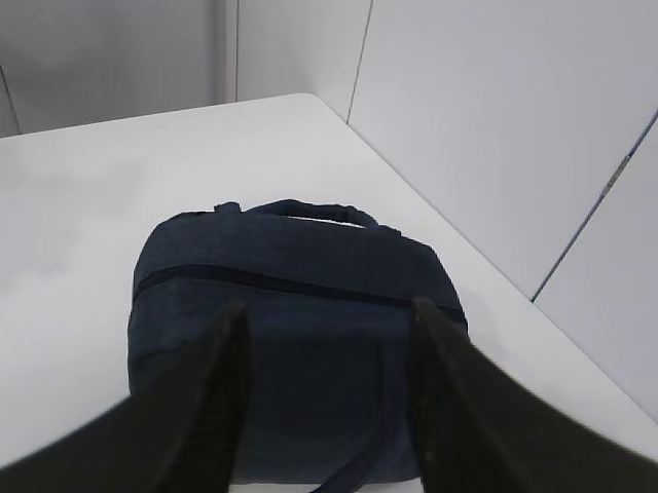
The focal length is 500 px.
### What's the camera-distance offset of pixel (x=26, y=136) beyond pixel (x=189, y=241)? Round it. Spell it out.
Thirty-seven centimetres.

### What is the direct line distance between pixel (x=189, y=241) and pixel (x=510, y=136)? Round it. Spell it out.
Thirty-nine centimetres.

### Camera-to-pixel (x=273, y=447) range? Round it. Spell it out.
Thirty centimetres.

### Pixel (x=392, y=204) from pixel (x=500, y=289), distance? Round it. Spell it out.
Nineteen centimetres.

